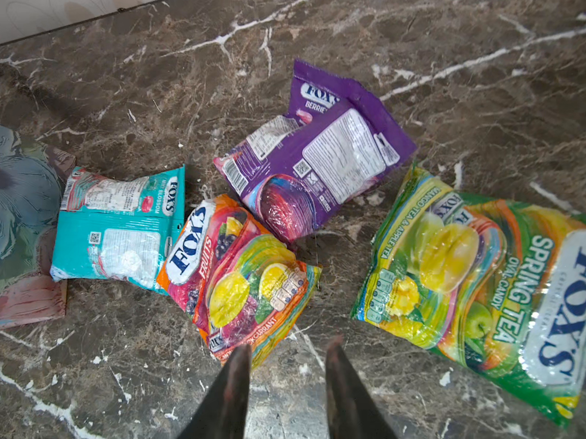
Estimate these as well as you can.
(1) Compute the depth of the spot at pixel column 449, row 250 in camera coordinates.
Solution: 19.0cm.
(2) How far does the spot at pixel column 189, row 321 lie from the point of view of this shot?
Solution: 25.8cm.
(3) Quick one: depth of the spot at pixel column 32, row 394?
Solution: 28.3cm.
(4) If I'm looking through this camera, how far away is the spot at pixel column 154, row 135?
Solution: 32.6cm.
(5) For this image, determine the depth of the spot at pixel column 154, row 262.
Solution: 26.0cm.
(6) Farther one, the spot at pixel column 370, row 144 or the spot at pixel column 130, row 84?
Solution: The spot at pixel column 130, row 84.
